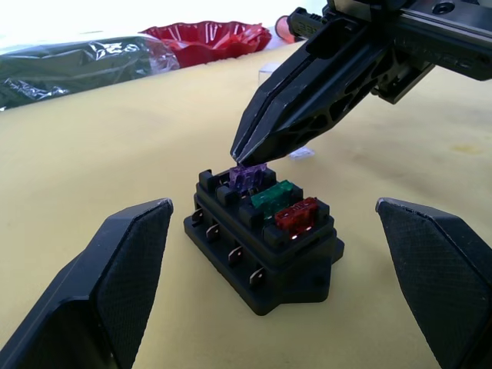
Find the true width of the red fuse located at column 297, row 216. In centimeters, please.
1.2
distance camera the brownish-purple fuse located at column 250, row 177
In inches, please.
5.6
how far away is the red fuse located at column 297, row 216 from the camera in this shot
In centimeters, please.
12.2
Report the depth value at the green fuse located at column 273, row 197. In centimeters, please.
12.8
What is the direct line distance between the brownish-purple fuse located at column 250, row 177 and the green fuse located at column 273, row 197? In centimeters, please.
1.9
